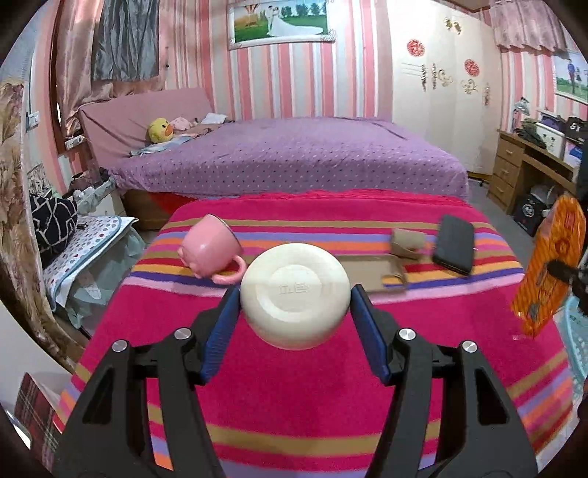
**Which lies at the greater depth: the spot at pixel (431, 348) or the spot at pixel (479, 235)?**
The spot at pixel (479, 235).

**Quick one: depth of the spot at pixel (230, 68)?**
About 226 centimeters.

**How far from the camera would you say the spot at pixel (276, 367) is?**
Close to 20 centimeters.

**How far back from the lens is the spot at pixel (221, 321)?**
Depth: 9 centimeters.

